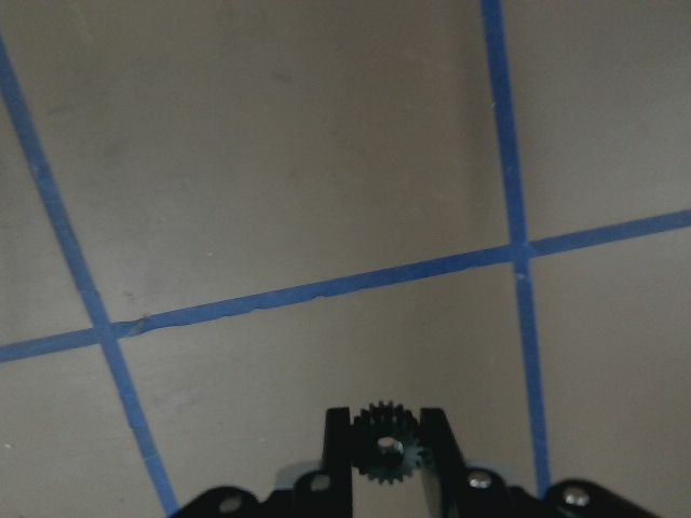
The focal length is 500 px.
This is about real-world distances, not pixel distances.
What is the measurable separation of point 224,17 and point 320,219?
0.11 metres

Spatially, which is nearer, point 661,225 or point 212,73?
point 212,73

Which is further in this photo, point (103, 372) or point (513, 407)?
point (513, 407)

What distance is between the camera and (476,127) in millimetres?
261

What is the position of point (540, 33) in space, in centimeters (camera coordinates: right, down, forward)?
(9.6, -11.2, 24.9)

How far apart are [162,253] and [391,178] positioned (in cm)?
12.9

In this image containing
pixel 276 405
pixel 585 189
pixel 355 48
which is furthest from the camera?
pixel 276 405

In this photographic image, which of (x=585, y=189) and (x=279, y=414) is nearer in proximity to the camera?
(x=585, y=189)

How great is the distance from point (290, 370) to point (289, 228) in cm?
8.6

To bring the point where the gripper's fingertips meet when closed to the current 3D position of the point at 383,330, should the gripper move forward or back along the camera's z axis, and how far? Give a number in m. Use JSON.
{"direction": "forward", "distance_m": 0.131}

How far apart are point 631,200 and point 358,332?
6.62 inches

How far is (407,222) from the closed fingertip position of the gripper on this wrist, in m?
0.14

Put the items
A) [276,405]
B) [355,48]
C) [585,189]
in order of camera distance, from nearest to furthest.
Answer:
1. [355,48]
2. [585,189]
3. [276,405]

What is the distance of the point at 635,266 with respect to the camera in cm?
28.8

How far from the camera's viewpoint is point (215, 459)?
31.0 cm

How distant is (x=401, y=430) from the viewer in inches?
5.56

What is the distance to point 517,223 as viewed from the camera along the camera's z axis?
27.7cm

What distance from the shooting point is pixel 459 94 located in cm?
25.5

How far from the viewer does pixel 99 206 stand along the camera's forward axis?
0.26 m

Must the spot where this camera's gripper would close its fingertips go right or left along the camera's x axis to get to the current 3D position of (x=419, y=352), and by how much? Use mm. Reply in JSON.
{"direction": "right", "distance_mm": 31}

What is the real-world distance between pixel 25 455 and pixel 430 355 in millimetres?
253

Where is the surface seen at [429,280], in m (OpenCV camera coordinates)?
(0.046, 0.012, 0.284)

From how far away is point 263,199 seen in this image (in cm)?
26.6

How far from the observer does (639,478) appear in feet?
1.09

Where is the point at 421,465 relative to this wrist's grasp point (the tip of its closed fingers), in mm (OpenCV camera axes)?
(7, -5, -33)

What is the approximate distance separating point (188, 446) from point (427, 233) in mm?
193

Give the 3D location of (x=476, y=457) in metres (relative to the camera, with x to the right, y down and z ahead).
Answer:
(0.082, 0.126, 0.320)
